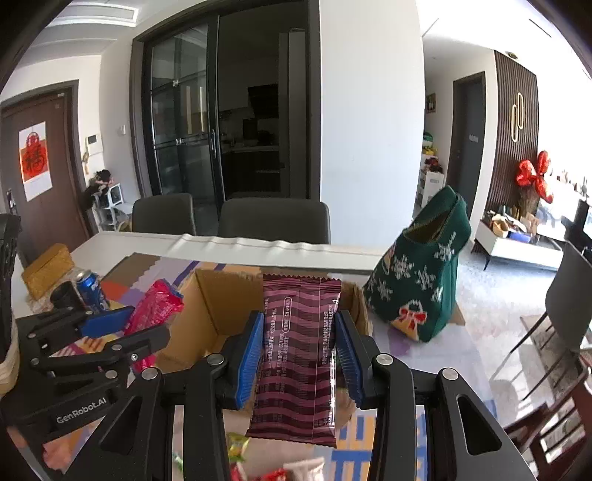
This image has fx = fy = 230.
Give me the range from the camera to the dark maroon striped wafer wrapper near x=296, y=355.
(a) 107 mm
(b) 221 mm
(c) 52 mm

(a) 107 mm

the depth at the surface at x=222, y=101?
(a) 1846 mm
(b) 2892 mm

(b) 2892 mm

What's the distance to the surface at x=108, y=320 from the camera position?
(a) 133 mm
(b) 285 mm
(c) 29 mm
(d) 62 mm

(a) 133 mm

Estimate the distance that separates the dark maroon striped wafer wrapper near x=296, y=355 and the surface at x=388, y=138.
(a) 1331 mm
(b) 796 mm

(a) 1331 mm

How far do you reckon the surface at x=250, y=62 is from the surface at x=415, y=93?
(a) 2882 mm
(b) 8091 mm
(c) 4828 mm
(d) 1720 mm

(a) 2882 mm

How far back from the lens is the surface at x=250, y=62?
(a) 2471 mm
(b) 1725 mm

(a) 2471 mm

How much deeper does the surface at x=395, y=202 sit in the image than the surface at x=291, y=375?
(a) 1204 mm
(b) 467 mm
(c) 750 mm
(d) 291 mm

(a) 1204 mm

